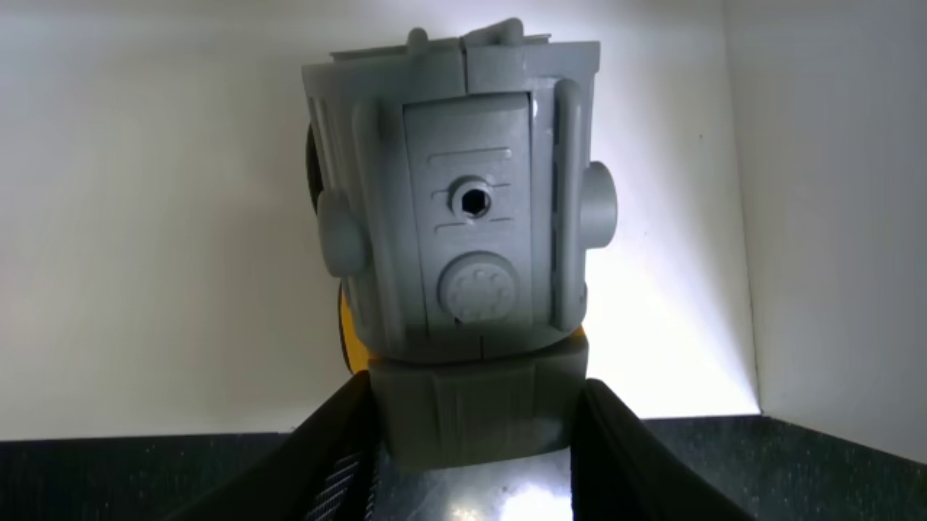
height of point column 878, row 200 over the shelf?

Around 4.1 centimeters.

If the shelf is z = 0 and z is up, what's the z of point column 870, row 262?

Around 3.8 centimeters.

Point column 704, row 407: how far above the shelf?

Around 0.0 centimeters.

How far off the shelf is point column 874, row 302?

Around 3.8 centimeters.

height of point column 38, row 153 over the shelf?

Around 0.0 centimeters.

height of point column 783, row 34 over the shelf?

Around 1.7 centimeters.

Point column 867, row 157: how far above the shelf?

Around 4.0 centimeters.

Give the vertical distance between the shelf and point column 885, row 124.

Around 4.5 centimeters.

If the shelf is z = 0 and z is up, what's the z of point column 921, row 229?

Around 5.0 centimeters.

